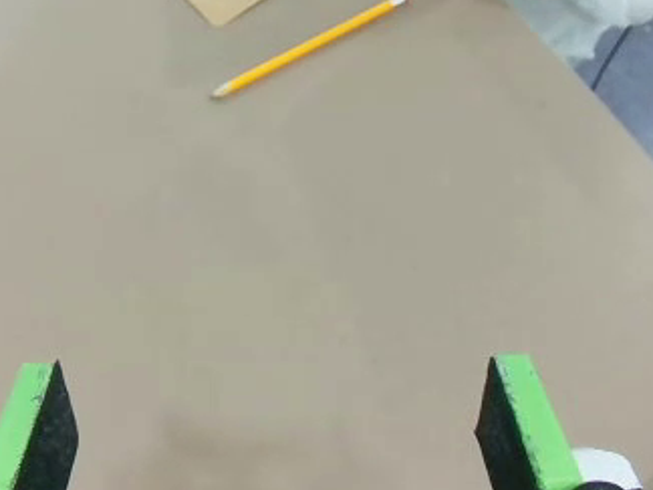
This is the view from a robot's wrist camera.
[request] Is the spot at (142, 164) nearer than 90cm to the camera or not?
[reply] Yes.
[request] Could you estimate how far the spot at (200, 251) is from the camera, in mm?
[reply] 480mm.
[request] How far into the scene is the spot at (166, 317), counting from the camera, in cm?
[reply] 46.2cm.
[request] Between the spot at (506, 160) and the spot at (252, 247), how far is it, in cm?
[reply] 19.7cm.
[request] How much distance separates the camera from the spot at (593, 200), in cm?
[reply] 52.7cm.
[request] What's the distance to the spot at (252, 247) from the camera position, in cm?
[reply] 48.4cm.
